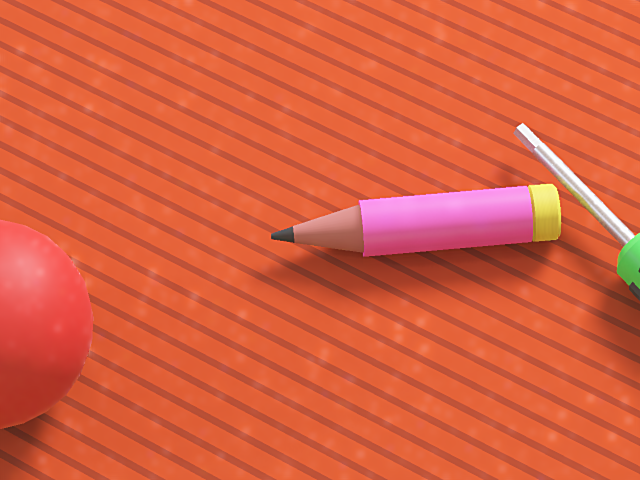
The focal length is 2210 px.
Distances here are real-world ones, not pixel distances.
1. What's the distance between the spot at (x=230, y=410) and the spot at (x=122, y=231)?
approximately 7.5 cm
2. Checking: how far is the marker near (x=436, y=222) from my camera right now?
approximately 69.4 cm
3. What's the as-the-crow-flies distance from the marker near (x=436, y=222) to the spot at (x=550, y=217)?
approximately 3.6 cm
4. Guess how far the spot at (x=633, y=63) is from the lens.
approximately 74.6 cm
5. Estimate the true distance between the spot at (x=13, y=308) and the spot at (x=633, y=63).
approximately 23.8 cm
6. farther from camera: the spot at (x=13, y=308) or the spot at (x=606, y=120)?
the spot at (x=606, y=120)
